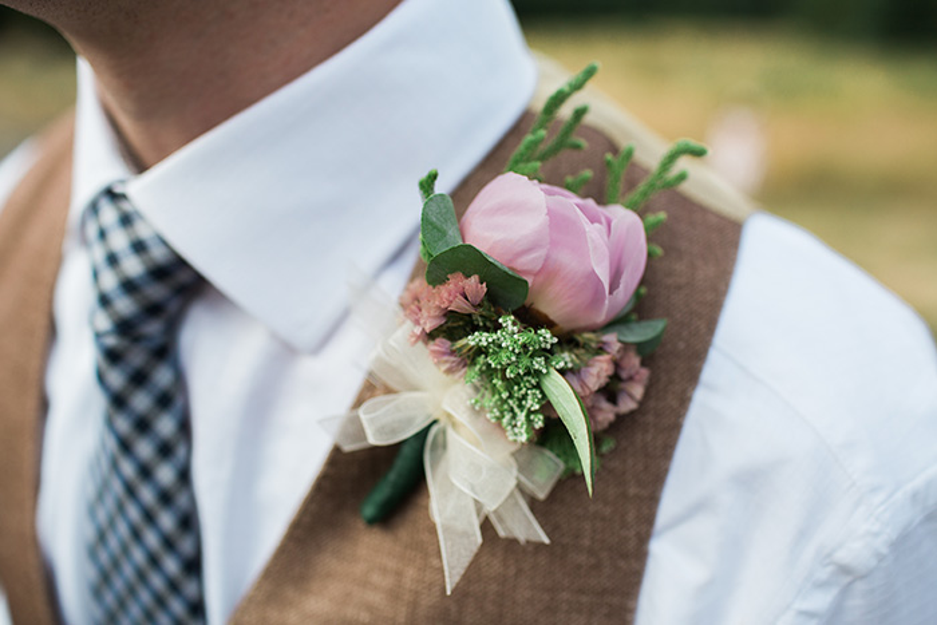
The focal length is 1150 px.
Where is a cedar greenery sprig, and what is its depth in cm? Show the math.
Position in the image: (648, 184)
Edges: (629, 208), (682, 139)
Apparent span = √((682 - 629)² + (208 - 139)²) = 87 px
Actual span ≈ 1.9 cm
Distance = focal length · actual span / apparent span = 1150 · 1.9 / 87 = 25.1 cm
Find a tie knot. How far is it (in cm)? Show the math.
Position in the image: (133, 273)
Edges: (106, 190), (155, 339)
Apparent span = √((155 - 106)² + (339 - 190)²) = 157 px
Actual span ≈ 4.0 cm
Distance = focal length · actual span / apparent span = 1150 · 4.0 / 157 = 29.3 cm
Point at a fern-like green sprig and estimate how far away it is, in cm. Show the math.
Position in the image: (544, 121)
Edges: (521, 174), (596, 63)
Apparent span = √((596 - 521)² + (174 - 63)²) = 134 px
Actual span ≈ 2.8 cm
Distance = focal length · actual span / apparent span = 1150 · 2.8 / 134 = 24.0 cm
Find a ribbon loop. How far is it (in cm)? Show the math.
Position in the image: (449, 449)
Edges: (358, 299), (542, 542)
Apparent span = √((542 - 358)² + (542 - 299)²) = 305 px
Actual span ≈ 6.6 cm
Distance = focal length · actual span / apparent span = 1150 · 6.6 / 305 = 24.9 cm
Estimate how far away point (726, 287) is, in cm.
27.5
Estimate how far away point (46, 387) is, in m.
0.325
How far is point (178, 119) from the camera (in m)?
0.289
